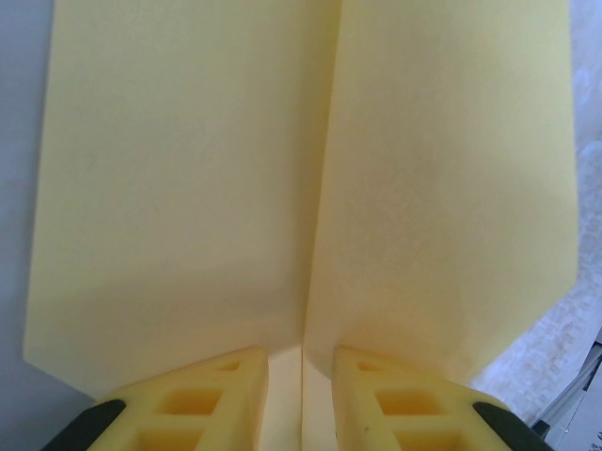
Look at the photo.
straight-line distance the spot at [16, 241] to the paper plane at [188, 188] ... 0.026 m.
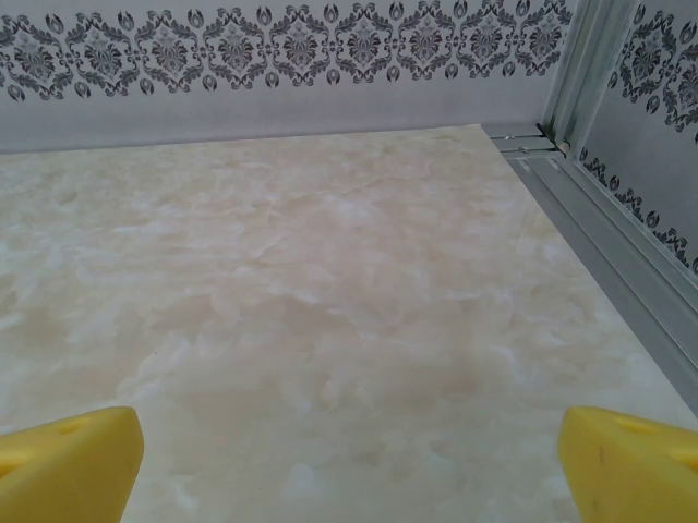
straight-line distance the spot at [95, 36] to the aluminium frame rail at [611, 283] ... 0.440 m.
